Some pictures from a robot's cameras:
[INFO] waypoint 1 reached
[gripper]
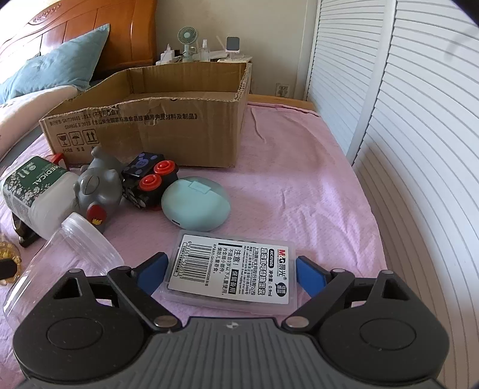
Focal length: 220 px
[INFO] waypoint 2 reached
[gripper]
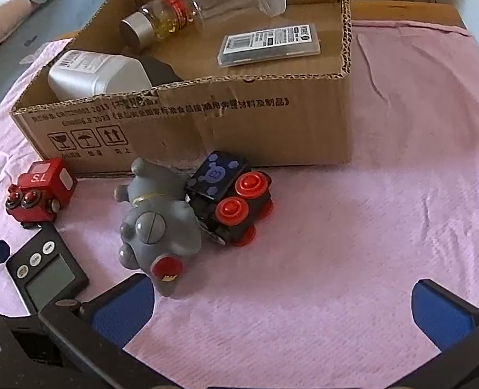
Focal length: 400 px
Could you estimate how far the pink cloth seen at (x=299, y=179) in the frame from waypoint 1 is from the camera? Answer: 22.4cm
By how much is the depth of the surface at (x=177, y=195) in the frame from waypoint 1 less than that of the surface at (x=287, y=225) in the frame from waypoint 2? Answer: 7.5cm
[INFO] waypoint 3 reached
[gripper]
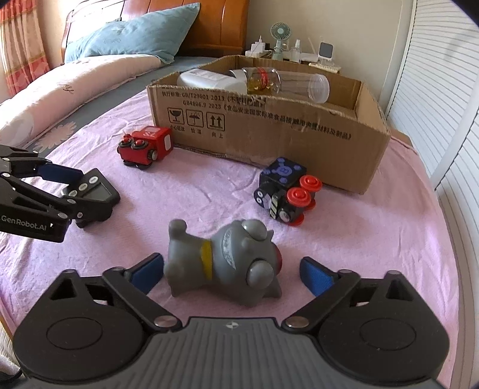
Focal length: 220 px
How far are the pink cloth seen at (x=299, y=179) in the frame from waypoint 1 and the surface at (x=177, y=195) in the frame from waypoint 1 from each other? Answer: 12.5cm
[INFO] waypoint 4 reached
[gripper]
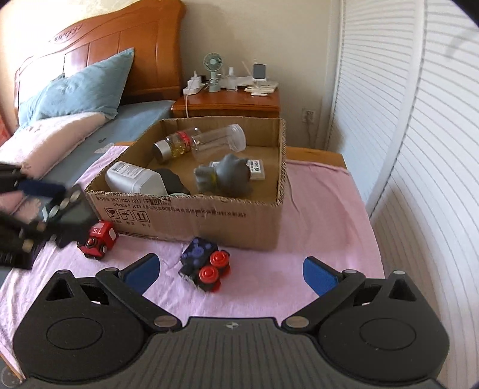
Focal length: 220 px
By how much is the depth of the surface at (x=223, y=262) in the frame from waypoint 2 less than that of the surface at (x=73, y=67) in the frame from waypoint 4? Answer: 71.9cm
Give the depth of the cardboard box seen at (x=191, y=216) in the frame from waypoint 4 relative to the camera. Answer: 23.6cm
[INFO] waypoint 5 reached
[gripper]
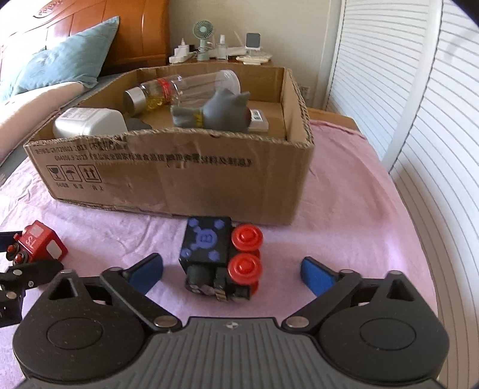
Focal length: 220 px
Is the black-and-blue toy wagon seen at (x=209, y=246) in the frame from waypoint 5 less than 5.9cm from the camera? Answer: No
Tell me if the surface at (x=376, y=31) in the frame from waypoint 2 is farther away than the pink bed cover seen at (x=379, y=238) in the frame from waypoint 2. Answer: Yes
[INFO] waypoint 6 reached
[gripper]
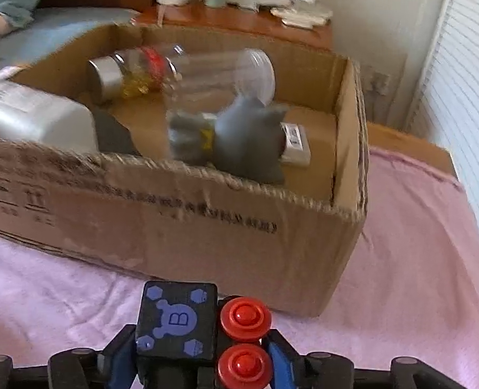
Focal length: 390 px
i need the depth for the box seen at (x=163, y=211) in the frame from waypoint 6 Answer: 17.4cm
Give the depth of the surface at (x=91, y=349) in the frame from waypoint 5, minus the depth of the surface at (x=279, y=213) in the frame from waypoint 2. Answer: -21.7cm
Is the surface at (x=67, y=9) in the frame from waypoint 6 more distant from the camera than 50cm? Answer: Yes
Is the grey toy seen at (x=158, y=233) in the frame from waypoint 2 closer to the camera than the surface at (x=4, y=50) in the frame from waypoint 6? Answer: Yes
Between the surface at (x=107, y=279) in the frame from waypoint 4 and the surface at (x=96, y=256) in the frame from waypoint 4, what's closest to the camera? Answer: The surface at (x=107, y=279) in the frame from waypoint 4
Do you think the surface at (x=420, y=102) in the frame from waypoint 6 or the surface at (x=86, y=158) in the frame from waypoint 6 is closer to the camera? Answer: The surface at (x=86, y=158) in the frame from waypoint 6
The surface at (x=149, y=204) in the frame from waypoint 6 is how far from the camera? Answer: 17.3cm
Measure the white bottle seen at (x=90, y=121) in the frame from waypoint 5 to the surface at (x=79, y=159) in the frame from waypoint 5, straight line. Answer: 3.5cm
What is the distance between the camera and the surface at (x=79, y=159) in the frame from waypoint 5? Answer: 14.0cm
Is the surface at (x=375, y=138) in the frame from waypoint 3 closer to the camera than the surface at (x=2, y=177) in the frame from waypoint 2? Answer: Yes
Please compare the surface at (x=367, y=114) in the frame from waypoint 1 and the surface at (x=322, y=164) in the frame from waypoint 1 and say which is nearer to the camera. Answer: The surface at (x=322, y=164) in the frame from waypoint 1
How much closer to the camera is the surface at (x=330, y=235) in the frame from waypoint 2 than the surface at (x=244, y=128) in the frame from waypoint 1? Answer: 6.1cm
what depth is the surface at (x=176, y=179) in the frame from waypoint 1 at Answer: 20.0cm
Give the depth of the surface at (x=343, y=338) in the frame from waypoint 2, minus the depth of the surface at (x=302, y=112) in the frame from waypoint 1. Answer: -16.0cm
